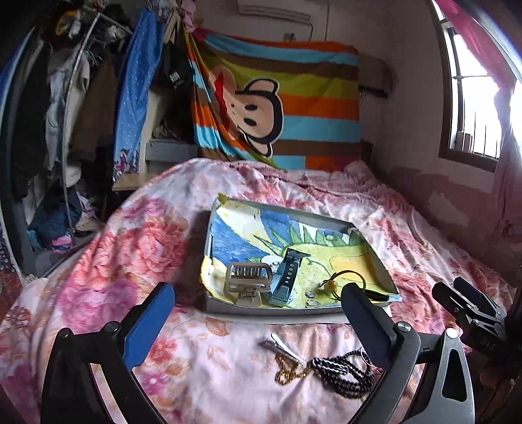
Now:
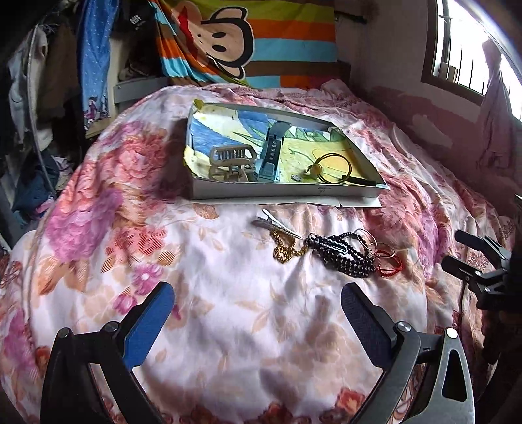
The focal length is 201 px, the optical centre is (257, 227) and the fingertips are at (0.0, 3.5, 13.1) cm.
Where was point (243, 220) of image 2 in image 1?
[251, 340]
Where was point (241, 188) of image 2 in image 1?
[253, 311]
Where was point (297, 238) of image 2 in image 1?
[300, 363]
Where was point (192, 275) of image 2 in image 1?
[197, 389]
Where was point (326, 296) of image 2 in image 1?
[318, 418]
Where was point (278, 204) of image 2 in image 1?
[288, 324]
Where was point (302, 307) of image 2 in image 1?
out of view
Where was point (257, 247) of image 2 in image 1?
[261, 370]
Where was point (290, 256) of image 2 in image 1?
[291, 378]
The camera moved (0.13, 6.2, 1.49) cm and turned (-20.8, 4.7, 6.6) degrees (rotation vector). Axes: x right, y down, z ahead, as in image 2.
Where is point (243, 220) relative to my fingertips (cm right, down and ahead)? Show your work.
In image 1: (251, 340)
Lens distortion: too large to triangulate
Depth ≈ 23.6 cm
Right of the camera = (x - centre x) * depth / focal length = (243 - 257) * 23.6 / 201 = -1.6 cm
Down from the camera = (y - centre y) * depth / focal length = (220 - 227) * 23.6 / 201 = -0.8 cm
Offset = (right, down, depth) - fingertips = (-1.6, -0.8, 23.6) - (0.0, 3.5, 13.1) = (-1.6, -4.3, 10.5) cm
Between the fingers? no
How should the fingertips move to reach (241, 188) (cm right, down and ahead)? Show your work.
In image 1: (253, 311)
Lens distortion: too large to triangulate
Depth ≈ 24.2 cm
Right of the camera = (x - centre x) * depth / focal length = (241 - 257) * 24.2 / 201 = -1.9 cm
Down from the camera = (y - centre y) * depth / focal length = (188 - 227) * 24.2 / 201 = -4.7 cm
Offset = (right, down, depth) - fingertips = (-1.9, -4.7, 24.2) - (0.0, 3.5, 13.1) = (-1.9, -8.2, 11.1) cm
Between the fingers? no
